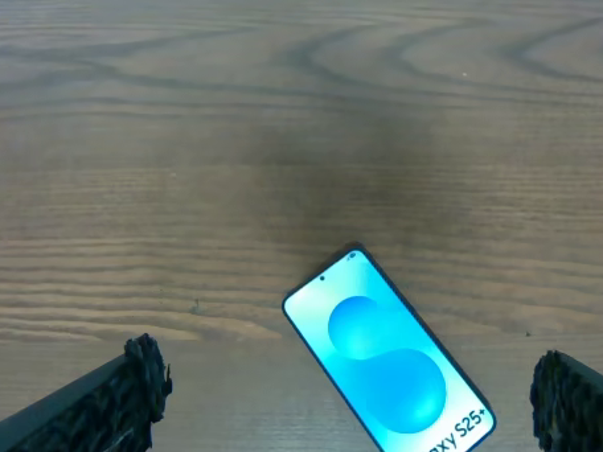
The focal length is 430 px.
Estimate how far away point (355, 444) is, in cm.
28.9
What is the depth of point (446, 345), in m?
0.309
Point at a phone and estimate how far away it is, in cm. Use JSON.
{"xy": [414, 398], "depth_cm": 28.9}
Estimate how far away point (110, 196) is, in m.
0.356
